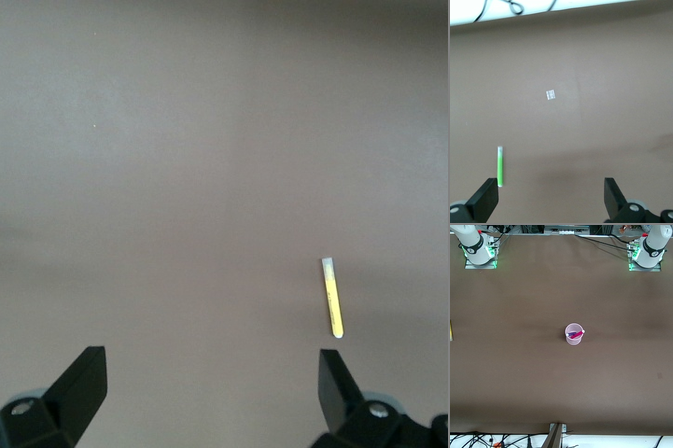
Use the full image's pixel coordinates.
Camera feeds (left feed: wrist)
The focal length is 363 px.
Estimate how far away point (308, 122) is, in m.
0.550
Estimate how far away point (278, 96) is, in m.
0.546
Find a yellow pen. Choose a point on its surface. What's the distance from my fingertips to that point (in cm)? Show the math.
Where the fingertips would meet: pixel (216, 357), depth ≈ 16.4 cm
Yellow pen: pixel (333, 296), depth ≈ 57.9 cm
Forward = object depth − fingertip depth = 57.9 − 16.4 = 41.5 cm
Right of the fingertips ≈ 16.0 cm
Down from the fingertips ≈ 5.5 cm
Distance = √(forward² + right² + down²) = √(41.5² + 16.0² + 5.5²) = 44.8 cm
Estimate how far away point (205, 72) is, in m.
0.542
